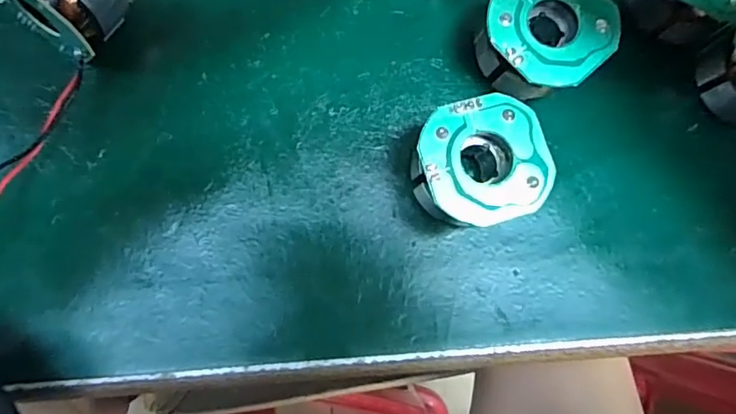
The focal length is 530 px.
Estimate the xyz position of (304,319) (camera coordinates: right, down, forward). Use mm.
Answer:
(-16, 28, 135)

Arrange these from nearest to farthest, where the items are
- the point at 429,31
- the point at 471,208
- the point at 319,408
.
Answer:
1. the point at 471,208
2. the point at 429,31
3. the point at 319,408

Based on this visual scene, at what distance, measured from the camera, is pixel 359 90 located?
14.7 cm

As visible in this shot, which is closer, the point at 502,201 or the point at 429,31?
the point at 502,201

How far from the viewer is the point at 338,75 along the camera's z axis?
147mm

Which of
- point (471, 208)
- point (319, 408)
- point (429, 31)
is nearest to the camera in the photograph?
point (471, 208)

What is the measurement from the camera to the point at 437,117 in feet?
0.42

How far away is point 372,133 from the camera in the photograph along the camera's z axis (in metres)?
0.15

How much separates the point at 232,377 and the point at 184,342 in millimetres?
15

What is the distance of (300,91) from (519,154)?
60mm

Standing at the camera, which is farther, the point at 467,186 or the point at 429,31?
the point at 429,31

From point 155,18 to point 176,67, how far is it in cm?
1.5

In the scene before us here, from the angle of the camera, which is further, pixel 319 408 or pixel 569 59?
pixel 319 408

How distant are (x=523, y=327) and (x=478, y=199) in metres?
0.04

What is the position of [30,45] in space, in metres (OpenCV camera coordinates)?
(-0.092, -0.044, 0.135)

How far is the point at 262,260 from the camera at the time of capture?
0.14 meters

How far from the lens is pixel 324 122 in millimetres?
145

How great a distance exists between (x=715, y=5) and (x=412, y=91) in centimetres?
7.7

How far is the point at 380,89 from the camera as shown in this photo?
5.84 inches

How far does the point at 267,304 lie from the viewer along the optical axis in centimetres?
13.5

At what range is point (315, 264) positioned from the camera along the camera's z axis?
0.453 ft

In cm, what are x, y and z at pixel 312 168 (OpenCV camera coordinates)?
(-1.5, -1.1, 14.3)
